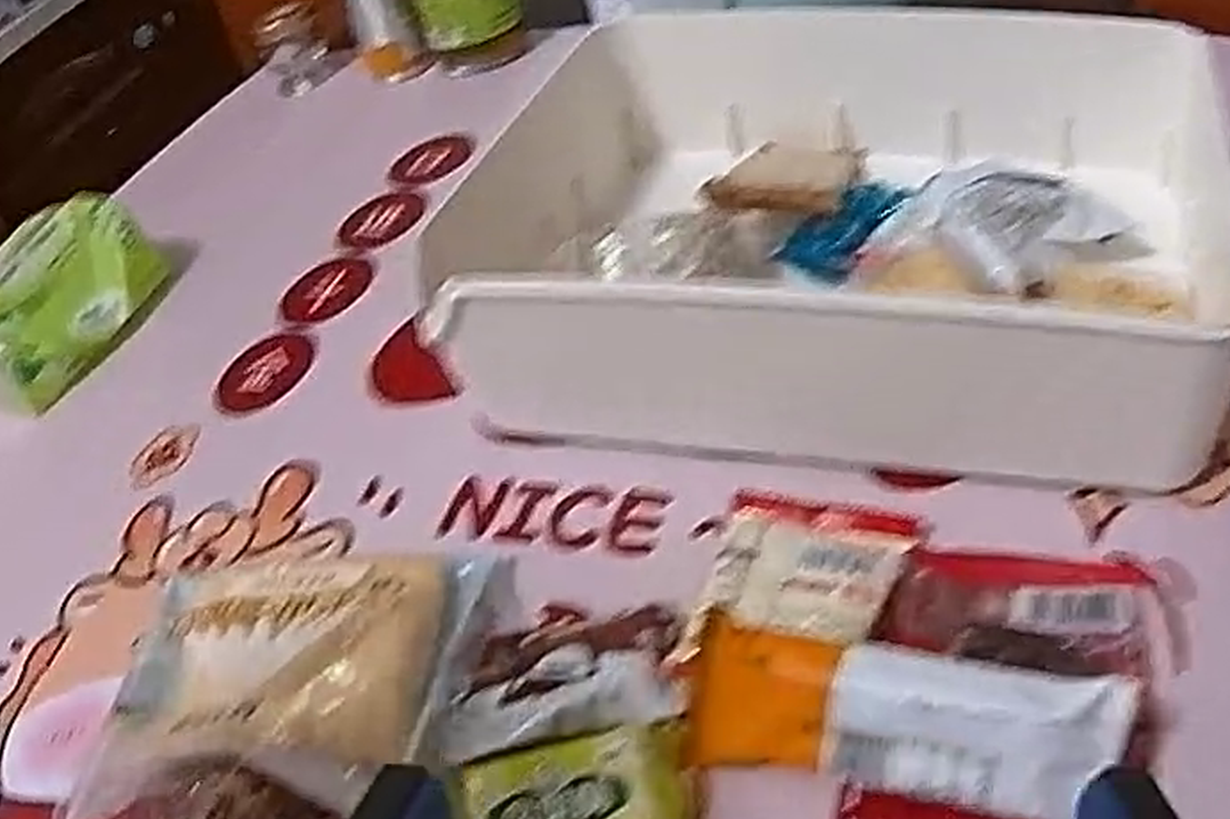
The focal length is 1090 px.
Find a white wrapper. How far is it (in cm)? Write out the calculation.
Location: (983, 721)
Endpoints: (826, 724), (1118, 765)
Size in the image = √((1118 − 826)² + (765 − 724)²) = 295 px
Actual size ≈ 8.4 cm
Depth = focal length × actual size / size in the image = 1090 × 8.4 / 295 = 31.0 cm
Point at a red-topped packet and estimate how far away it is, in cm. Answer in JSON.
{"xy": [823, 570], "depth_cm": 36.4}
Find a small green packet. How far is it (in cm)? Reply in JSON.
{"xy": [574, 802], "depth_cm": 31.1}
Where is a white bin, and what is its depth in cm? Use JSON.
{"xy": [832, 374], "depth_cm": 37.4}
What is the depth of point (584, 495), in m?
0.421
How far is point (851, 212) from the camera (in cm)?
48.5
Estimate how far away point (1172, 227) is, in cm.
49.5
